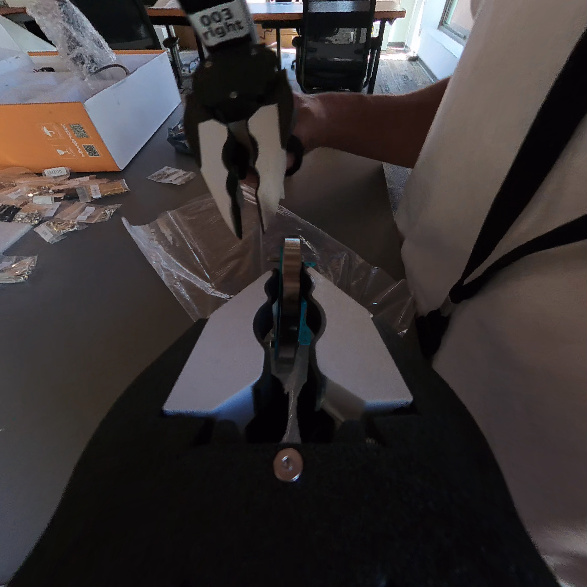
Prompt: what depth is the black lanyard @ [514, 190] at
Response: It's 13.0 cm away.

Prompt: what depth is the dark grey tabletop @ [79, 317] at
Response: It's 22.2 cm away.

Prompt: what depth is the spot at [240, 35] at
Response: It's 19.6 cm away.

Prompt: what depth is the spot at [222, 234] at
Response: It's 28.9 cm away.

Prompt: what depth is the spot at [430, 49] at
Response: It's 346.1 cm away.

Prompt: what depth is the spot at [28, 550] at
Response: It's 13.4 cm away.

